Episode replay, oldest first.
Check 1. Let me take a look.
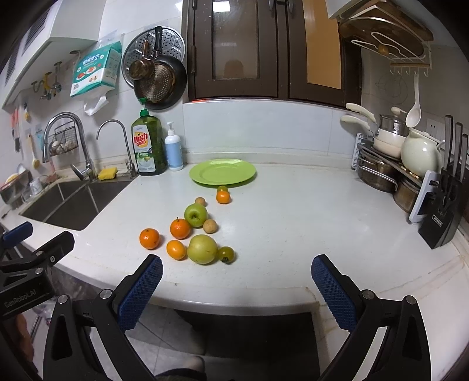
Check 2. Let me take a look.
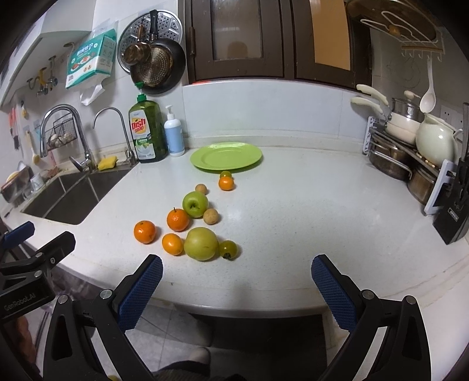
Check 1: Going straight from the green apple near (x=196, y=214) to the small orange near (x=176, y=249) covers 4 inches.
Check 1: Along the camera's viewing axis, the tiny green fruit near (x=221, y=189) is 19 inches out.
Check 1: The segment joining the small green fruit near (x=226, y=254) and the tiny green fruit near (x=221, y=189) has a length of 9 inches.
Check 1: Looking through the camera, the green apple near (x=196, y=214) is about 14 inches away.
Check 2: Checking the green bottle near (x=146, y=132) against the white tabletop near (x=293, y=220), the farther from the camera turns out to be the green bottle.
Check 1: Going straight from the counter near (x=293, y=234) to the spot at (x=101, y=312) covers 14 inches.
